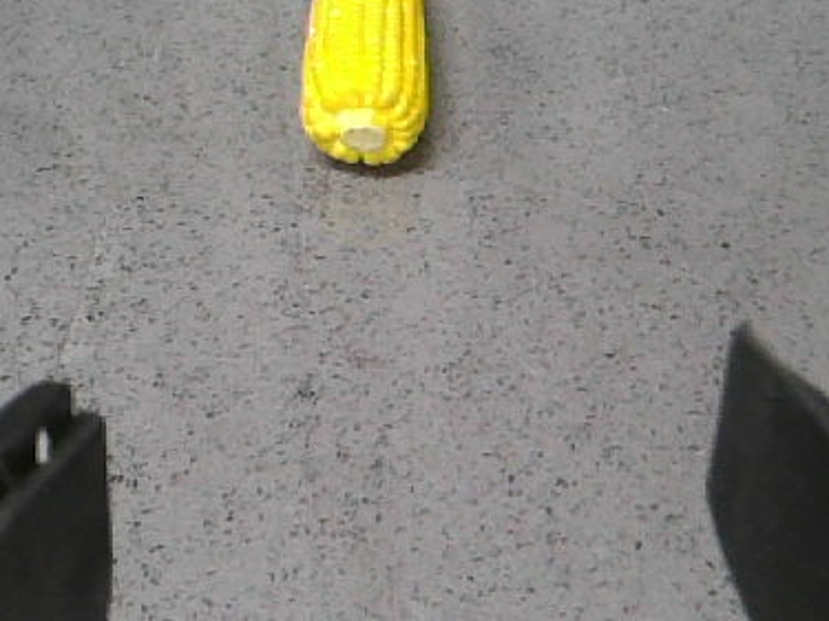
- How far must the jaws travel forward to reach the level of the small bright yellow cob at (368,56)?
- 0.320 m.
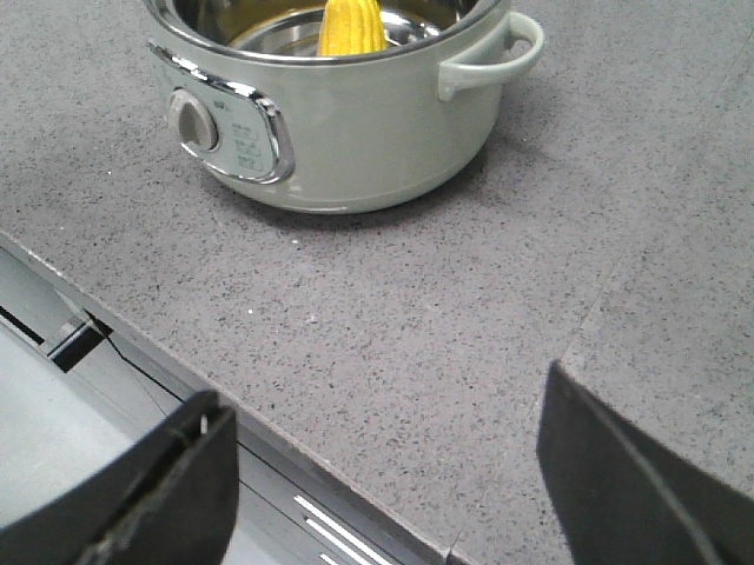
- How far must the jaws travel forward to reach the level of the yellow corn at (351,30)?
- 0.339 m.
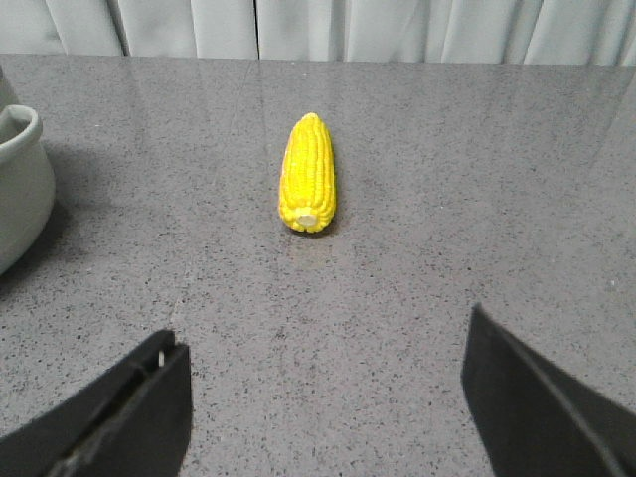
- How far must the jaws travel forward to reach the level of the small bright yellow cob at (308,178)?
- 0.326 m.
